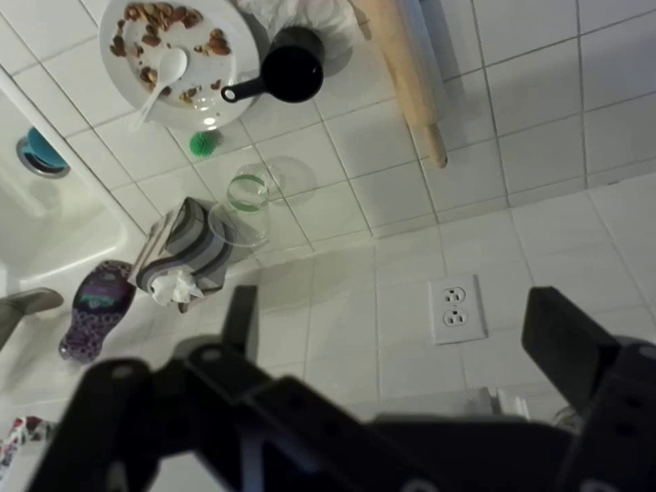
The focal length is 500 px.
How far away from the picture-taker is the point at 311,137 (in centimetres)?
74.8

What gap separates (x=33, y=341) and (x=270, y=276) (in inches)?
22.68

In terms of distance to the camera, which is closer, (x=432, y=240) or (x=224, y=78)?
(x=224, y=78)

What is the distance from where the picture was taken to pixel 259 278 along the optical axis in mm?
936

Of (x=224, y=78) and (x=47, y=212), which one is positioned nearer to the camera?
(x=224, y=78)

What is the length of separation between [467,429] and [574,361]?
0.185ft

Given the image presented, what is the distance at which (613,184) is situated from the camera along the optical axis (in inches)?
30.89

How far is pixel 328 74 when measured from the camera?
2.221 ft

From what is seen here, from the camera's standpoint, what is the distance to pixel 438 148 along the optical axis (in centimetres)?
70.7

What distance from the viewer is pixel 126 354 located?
922mm

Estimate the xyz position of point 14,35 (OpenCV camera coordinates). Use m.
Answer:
(-0.422, -0.284, 0.654)

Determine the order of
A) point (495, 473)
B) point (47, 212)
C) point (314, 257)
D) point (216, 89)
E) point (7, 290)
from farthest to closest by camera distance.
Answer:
point (47, 212) > point (7, 290) > point (314, 257) > point (216, 89) > point (495, 473)

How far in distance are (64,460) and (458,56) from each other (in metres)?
0.673

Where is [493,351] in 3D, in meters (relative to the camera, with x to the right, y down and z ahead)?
(0.214, 0.137, 0.663)

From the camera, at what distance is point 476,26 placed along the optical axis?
0.629 m

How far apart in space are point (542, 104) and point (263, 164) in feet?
1.342

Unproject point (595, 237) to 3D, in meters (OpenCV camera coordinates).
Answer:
(0.377, -0.012, 0.730)

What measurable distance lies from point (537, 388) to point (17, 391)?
3.106 ft

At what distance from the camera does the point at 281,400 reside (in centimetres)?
9.2

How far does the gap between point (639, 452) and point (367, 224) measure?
790 millimetres

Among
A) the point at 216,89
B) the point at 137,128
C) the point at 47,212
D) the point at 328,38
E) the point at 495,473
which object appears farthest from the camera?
the point at 47,212

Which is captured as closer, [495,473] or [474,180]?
[495,473]

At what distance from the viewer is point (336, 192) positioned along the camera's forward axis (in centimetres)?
82.3
